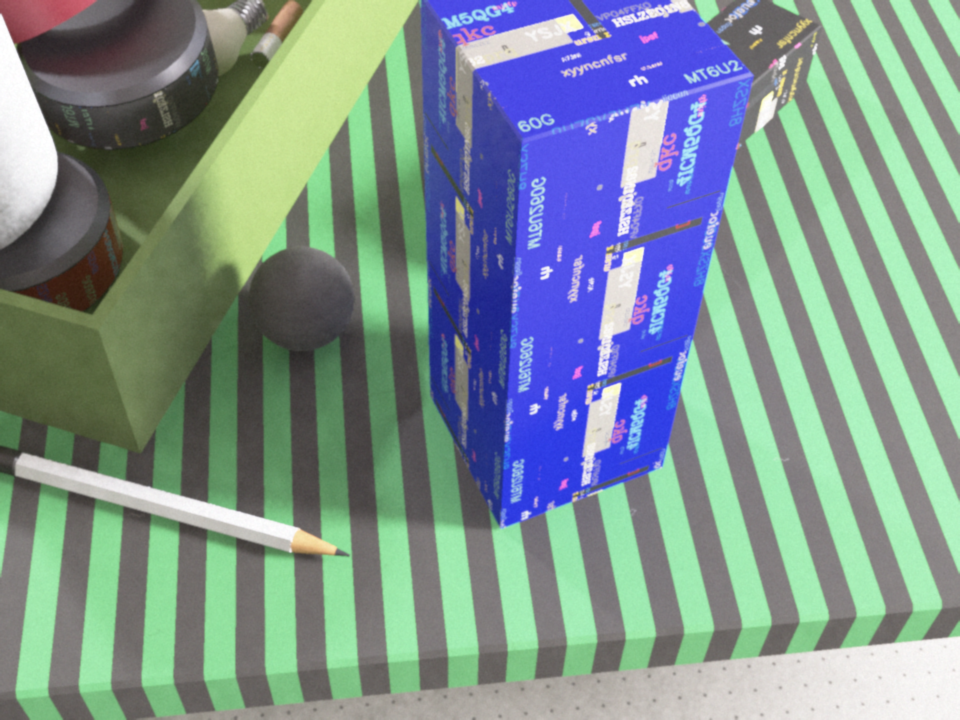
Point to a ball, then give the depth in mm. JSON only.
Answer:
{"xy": [301, 298], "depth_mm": 495}

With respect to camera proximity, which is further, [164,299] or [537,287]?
[164,299]

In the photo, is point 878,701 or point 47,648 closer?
point 47,648

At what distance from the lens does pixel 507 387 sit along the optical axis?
0.406m

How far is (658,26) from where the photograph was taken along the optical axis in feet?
1.165

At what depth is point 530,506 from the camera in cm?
47.0

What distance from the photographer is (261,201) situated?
544mm

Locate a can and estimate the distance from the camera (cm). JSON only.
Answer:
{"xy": [122, 72], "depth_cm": 54.6}

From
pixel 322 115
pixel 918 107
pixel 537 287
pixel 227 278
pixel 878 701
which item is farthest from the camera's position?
pixel 878 701

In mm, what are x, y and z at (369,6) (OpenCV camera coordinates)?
(-53, -170, 609)

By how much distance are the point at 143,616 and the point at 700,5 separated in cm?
43.5

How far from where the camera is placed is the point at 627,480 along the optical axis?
0.488 metres

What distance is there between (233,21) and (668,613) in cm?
35.9

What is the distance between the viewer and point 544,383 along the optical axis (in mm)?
413

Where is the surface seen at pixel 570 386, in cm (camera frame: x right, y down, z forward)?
(3.0, 0.9, 42.1)

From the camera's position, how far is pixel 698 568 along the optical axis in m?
0.466

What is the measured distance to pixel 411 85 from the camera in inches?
24.99

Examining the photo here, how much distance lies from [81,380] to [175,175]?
15.3 centimetres

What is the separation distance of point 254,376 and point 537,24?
22.0cm
